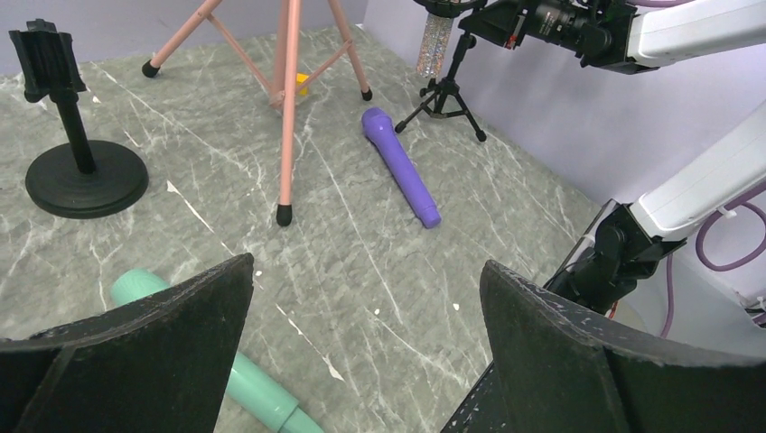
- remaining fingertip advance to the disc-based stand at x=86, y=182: 220 mm
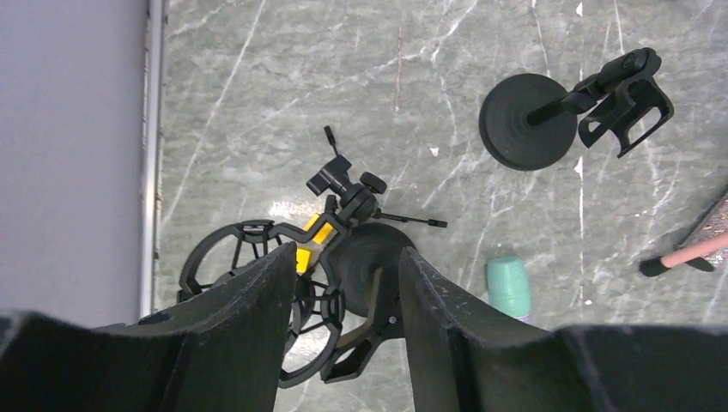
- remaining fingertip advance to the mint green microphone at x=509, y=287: 106 mm
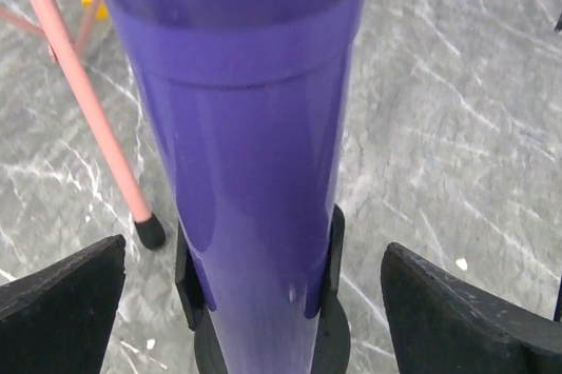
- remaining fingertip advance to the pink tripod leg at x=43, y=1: 189 mm
